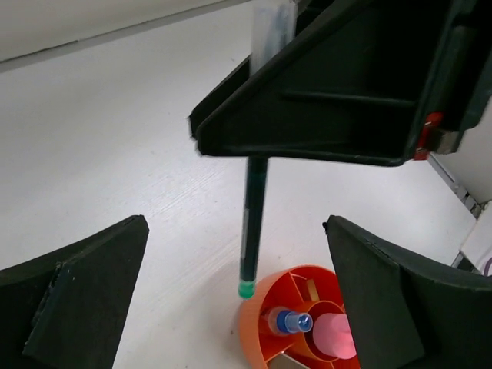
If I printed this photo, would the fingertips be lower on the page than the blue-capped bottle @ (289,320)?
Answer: No.
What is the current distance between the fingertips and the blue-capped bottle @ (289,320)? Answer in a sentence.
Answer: Distance from the claw tips to the blue-capped bottle @ (289,320) is estimated at 0.191 m.
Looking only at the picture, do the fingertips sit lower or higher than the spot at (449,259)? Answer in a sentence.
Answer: The fingertips are higher in the picture.
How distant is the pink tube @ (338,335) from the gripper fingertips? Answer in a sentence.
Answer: From the end effector fingertips to the pink tube @ (338,335) it is 0.215 m.
